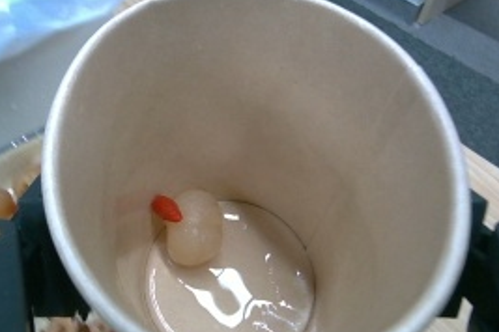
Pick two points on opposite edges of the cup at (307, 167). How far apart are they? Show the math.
True size ≈ 7.3 cm
Endpoints: (43, 167), (464, 167)
Size in pixels = 464 - 43 = 421 px
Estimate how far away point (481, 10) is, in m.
1.541
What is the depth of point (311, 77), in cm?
10.6
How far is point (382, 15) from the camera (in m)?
1.542
